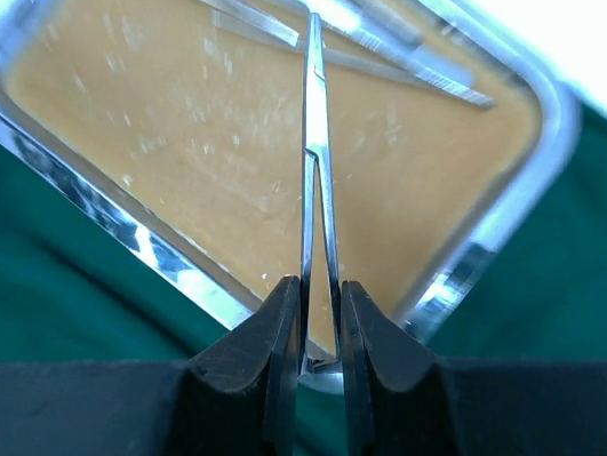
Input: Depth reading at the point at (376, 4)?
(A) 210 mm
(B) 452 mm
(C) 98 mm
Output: A
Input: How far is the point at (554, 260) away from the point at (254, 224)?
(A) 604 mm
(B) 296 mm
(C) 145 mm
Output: C
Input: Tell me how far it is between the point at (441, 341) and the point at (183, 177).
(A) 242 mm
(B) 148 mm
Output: B
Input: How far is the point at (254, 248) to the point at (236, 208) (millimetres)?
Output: 21 mm.
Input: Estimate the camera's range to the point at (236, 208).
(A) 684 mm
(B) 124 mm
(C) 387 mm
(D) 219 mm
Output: D
